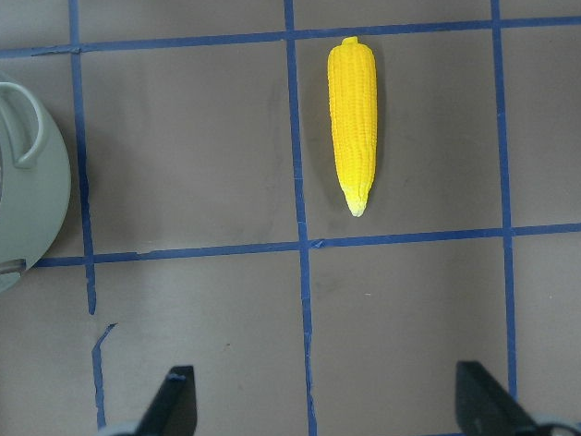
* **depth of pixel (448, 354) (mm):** 497
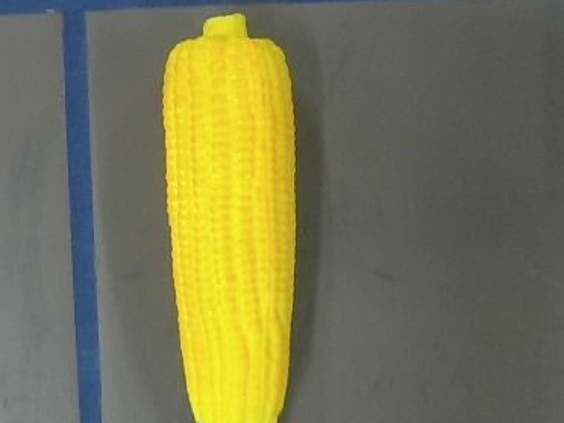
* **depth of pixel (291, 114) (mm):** 276
